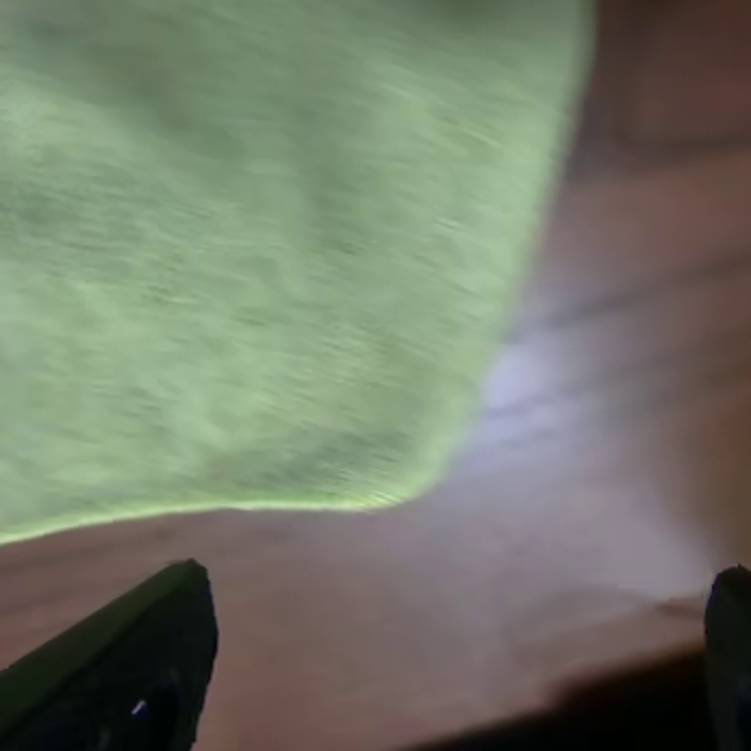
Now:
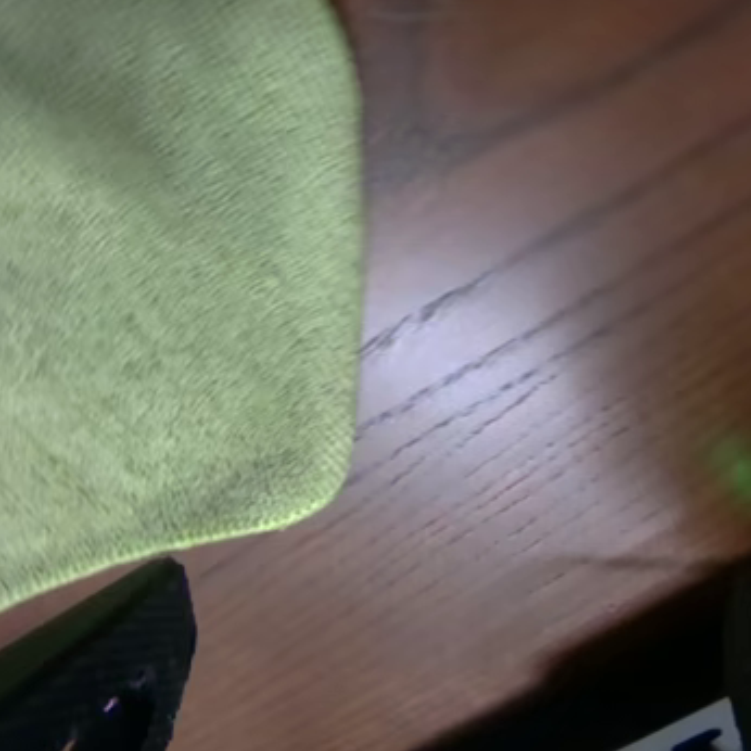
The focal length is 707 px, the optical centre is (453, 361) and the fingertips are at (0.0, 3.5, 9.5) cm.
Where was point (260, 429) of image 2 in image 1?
[370, 405]
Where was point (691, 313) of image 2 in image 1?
out of view
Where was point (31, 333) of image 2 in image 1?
[158, 256]
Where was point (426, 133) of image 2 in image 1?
[621, 133]
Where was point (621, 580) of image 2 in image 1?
[664, 624]
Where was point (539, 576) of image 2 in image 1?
[586, 603]
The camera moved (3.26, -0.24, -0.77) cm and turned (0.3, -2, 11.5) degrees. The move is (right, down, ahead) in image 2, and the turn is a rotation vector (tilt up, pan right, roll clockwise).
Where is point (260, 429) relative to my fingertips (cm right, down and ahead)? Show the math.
Match in image 1: (370, 405)
Lens distortion: small
With the camera's turn undone = (370, 405) rotated by (-0.3, 2, -11.5) degrees = (405, 422)
Shift in x = 405 - 260 = 145 px
Pixels from centre = 405 - 453 = -48 px
Depth = (focal length * move right - pixels from centre * move ahead) / shift = (707 * 3.26 - (-48) * (-0.77)) / 145 = (2304.82 - 36.96) / 145 = 2267.86 / 145 = 15.6 cm
Right of the camera = (x - centre x) * depth / focal length = (260 - 453) * 15.6 / 707 = -4.3 cm
Down from the camera = (y - centre y) * depth / focal length = (429 - 361) * 15.6 / 707 = 1.5 cm
Offset = (right, down, depth) - fingertips = (-4.3, 1.5, 15.6) - (0.0, 3.5, 9.5) = (-4.3, -2.0, 6.1) cm
Between the fingers? no
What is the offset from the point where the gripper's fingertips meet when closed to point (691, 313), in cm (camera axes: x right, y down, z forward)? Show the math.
Match in image 1: out of view, so can't triangulate
Estimated depth: about 16.0 cm
Right of the camera = (x - centre x) * depth / focal length = (691 - 453) * 16.0 / 707 = 5.4 cm
Down from the camera = (y - centre y) * depth / focal length = (313 - 361) * 16.0 / 707 = -1.1 cm
Offset = (right, down, depth) - fingertips = (5.4, -1.1, 16.0) - (0.0, 3.5, 9.5) = (5.4, -4.6, 6.5) cm
Between the fingers? no
